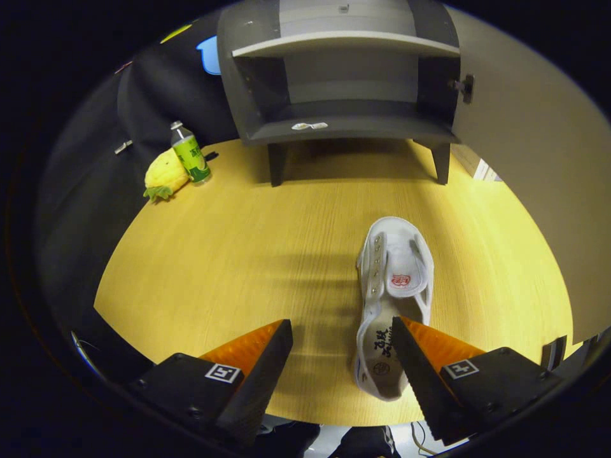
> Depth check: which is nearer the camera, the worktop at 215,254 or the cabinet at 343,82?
worktop
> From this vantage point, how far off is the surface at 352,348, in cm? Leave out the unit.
19.1
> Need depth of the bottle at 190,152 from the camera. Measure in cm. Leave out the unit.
41.0
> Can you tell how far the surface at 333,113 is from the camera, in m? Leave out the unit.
0.344
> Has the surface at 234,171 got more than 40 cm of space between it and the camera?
Yes
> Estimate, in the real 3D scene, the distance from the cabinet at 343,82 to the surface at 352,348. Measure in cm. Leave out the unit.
64.1
